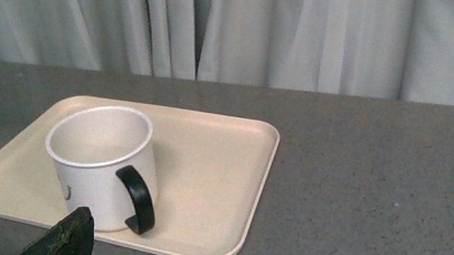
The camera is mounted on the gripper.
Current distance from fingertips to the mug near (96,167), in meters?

approximately 0.304 meters

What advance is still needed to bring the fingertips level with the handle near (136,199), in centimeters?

approximately 21.0 centimeters

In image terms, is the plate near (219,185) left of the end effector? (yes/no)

yes

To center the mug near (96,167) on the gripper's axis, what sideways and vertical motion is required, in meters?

0.131 meters to the left and 0.150 meters down

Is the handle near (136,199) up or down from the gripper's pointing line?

down

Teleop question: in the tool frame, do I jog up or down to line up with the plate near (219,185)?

down

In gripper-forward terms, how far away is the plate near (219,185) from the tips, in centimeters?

approximately 30.4 centimeters

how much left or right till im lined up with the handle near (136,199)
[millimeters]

95 millimeters to the left

